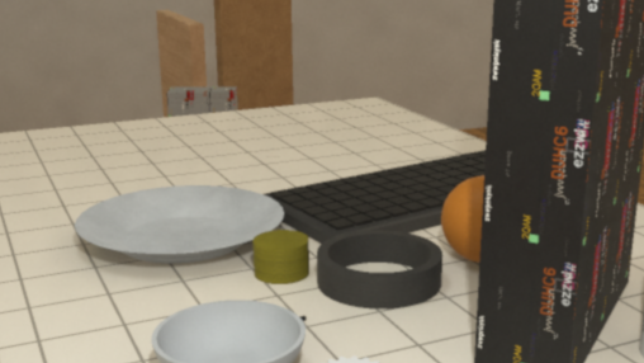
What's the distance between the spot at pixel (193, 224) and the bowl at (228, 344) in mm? Around 231 mm, point to point.
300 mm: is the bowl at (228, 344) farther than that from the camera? Yep
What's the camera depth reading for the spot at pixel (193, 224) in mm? Close to 753 mm.
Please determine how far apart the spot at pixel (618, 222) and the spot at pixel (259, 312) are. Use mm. About 235 mm.
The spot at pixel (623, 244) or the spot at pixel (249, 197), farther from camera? Probably the spot at pixel (249, 197).
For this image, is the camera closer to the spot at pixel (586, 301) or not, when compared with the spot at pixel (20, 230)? Yep
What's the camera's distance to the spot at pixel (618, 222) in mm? The depth is 553 mm.
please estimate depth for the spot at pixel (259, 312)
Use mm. The spot at pixel (259, 312) sits about 542 mm away.
